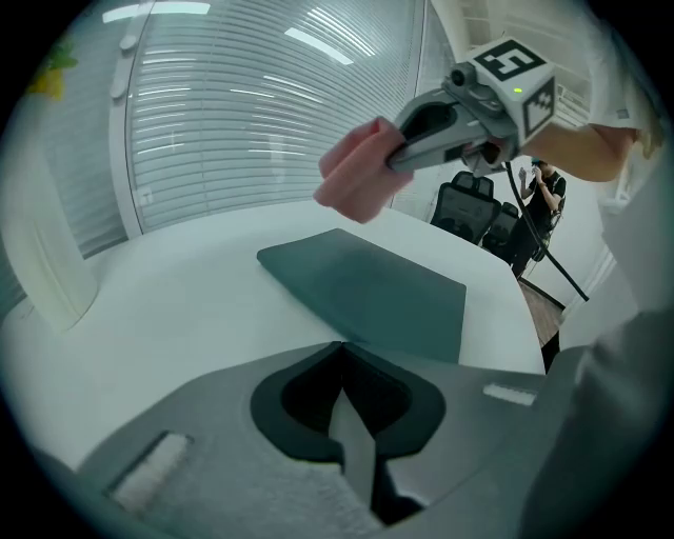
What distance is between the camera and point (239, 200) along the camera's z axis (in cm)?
34.1

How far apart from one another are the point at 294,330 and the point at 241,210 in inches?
14.51

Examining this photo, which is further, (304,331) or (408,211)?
(408,211)

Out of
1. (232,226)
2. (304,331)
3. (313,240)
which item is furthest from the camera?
(232,226)

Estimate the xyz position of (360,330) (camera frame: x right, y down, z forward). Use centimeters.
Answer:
(1.7, 4.8, 11.8)

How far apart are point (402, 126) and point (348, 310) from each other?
0.681 feet

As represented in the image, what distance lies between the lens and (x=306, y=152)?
0.405 metres

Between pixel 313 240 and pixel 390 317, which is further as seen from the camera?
pixel 313 240

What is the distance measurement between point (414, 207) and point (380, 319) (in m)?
1.420

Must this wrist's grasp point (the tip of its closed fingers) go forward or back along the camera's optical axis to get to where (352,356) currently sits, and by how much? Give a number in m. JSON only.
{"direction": "back", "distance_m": 0.022}

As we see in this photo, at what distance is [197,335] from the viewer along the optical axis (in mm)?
94

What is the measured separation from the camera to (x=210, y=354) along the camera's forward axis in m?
0.086

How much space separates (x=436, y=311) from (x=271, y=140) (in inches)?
19.37

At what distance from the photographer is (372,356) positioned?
0.272ft

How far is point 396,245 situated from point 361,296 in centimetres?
18.2

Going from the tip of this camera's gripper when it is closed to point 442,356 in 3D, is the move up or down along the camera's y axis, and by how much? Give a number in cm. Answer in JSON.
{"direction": "down", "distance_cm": 2.4}

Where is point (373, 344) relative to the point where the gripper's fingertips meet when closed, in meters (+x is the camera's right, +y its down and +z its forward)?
(0.020, 0.009, 0.011)

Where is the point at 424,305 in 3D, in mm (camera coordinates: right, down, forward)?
(90, 39, 153)

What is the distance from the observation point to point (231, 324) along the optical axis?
111 mm

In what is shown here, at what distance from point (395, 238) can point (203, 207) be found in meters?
0.436

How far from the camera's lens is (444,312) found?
14.9 centimetres

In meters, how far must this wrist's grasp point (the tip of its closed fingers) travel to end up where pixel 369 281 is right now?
0.075

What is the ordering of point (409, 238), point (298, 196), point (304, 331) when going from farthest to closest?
1. point (298, 196)
2. point (409, 238)
3. point (304, 331)

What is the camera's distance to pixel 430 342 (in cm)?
12.8

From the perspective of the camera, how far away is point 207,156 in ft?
0.787

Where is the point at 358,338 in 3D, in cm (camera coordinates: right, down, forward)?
(1.5, 5.5, 11.9)

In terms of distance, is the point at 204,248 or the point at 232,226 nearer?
the point at 204,248
